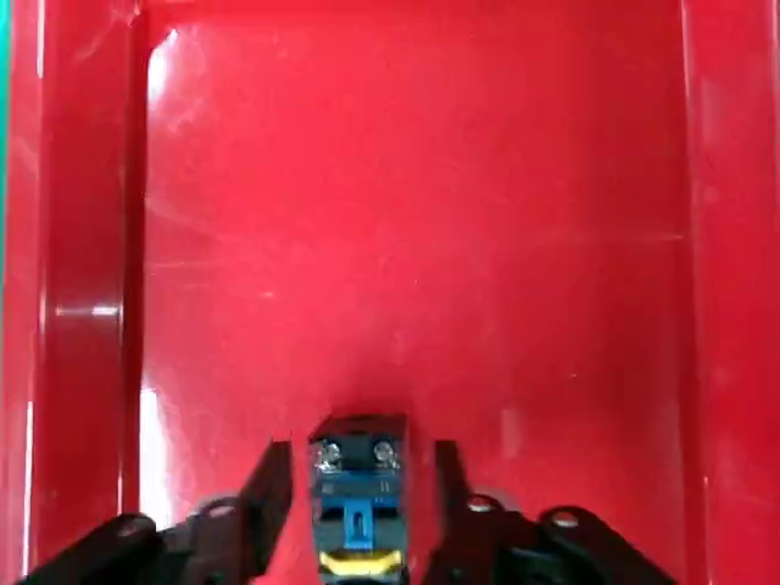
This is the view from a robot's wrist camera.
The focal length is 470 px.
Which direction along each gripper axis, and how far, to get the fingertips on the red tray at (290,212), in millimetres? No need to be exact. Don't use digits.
Left by thirty millimetres, up by eighty-three millimetres, forward by thirty-four millimetres.
